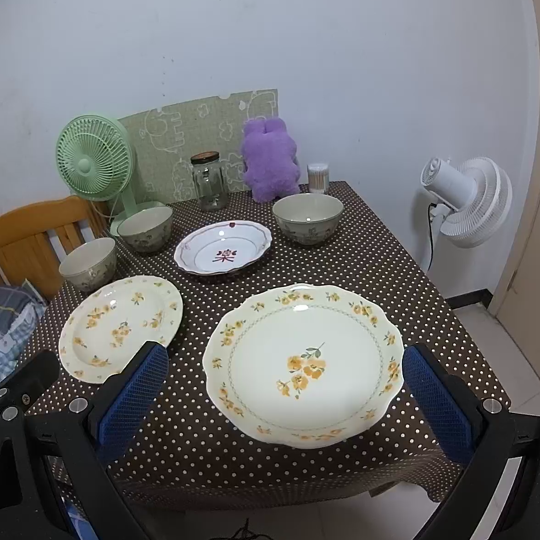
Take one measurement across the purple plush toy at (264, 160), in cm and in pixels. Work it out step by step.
True size ≈ 12.4 cm
Edges: (245, 162), (295, 158)
Size in the image = √((295 − 245)² + (162 − 158)²) = 50 px
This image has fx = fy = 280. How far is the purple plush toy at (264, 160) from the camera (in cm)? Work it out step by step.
Depth = focal length × true size ÷ size in the image = 280 × 12.4 ÷ 50 = 69.4 cm
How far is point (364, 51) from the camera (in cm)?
59.5
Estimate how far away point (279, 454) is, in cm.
22.3
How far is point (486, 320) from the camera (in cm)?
116.7
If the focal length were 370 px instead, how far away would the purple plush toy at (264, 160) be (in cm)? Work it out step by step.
Depth = focal length × true size ÷ size in the image = 370 × 12.4 ÷ 50 = 91.8 cm
